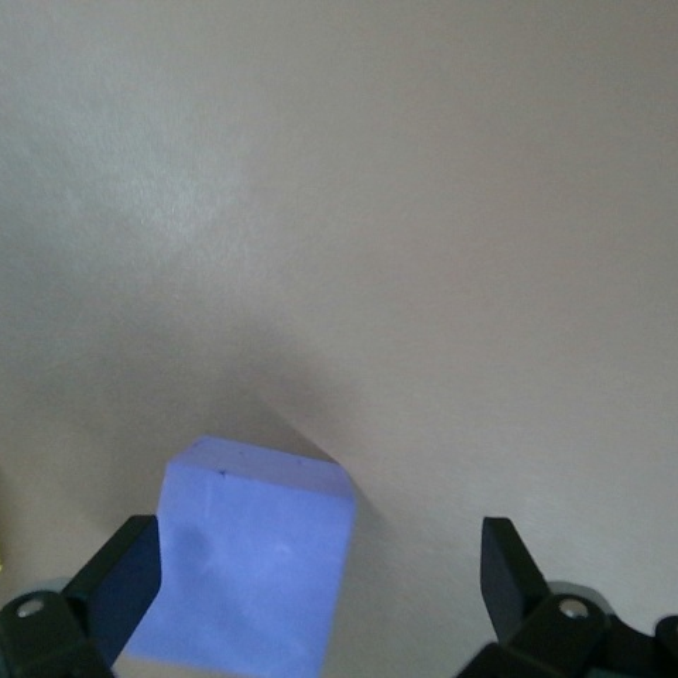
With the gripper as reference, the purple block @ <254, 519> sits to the left.
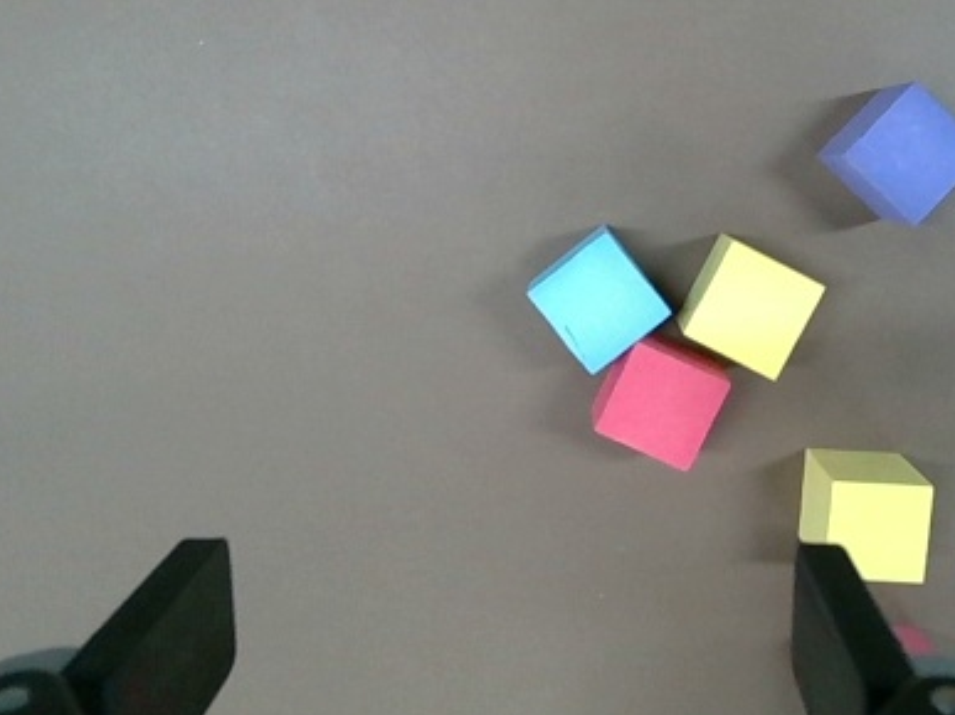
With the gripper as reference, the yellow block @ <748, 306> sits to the right.
